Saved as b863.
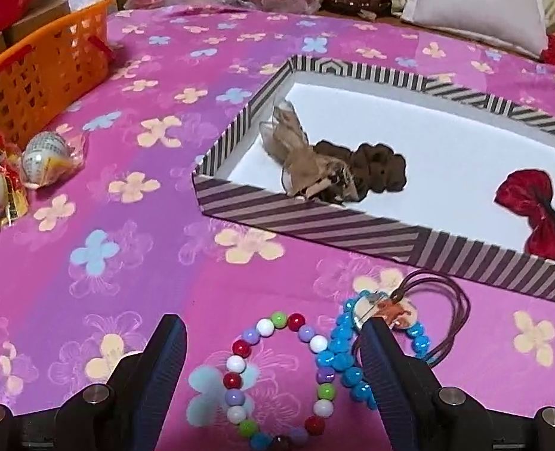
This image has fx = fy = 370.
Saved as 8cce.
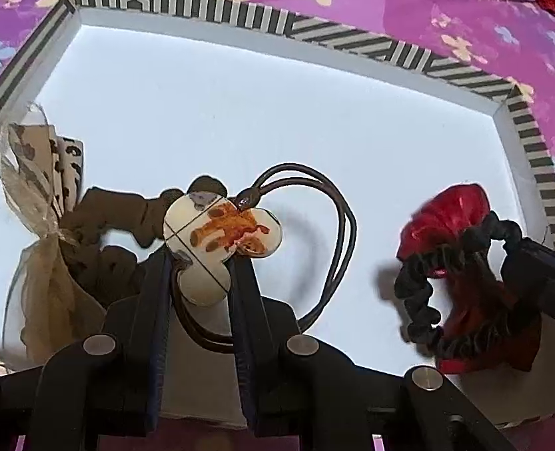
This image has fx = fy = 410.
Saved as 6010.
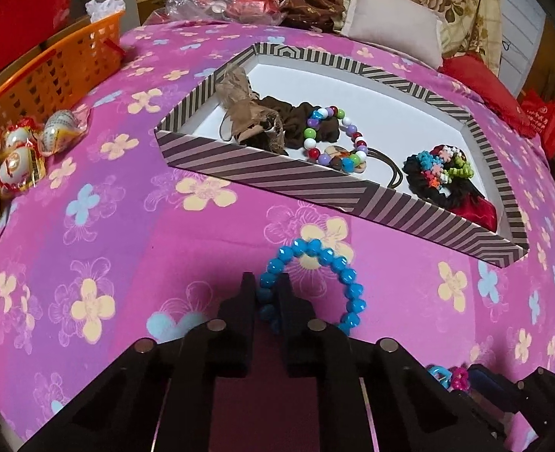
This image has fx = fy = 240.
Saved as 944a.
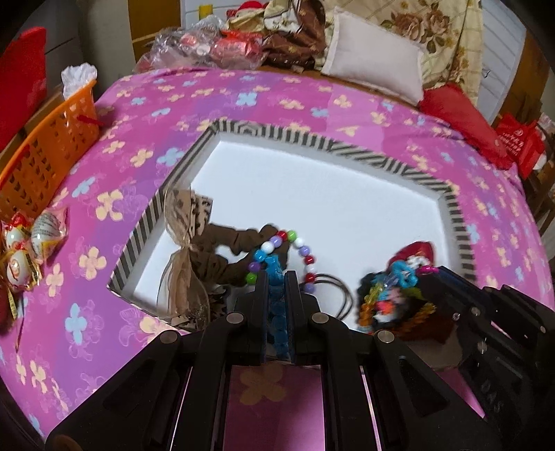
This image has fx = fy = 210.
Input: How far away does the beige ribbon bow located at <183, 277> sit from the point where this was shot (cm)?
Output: About 12.5 cm from the camera.
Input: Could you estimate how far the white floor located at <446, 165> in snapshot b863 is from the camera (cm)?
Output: Around 29.5 cm.
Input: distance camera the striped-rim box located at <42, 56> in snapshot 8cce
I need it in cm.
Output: That's 19.6 cm.
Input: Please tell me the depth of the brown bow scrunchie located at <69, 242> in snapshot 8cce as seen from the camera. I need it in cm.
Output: About 13.6 cm.
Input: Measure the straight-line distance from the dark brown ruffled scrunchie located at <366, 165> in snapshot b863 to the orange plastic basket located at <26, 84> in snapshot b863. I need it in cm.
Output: Close to 36.4 cm.
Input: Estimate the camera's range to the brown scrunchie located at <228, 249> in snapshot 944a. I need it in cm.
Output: It's 17.8 cm away.
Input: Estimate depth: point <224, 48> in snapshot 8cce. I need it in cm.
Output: I'd estimate 25.2 cm.
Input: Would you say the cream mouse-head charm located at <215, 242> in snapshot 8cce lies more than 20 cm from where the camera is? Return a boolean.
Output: false
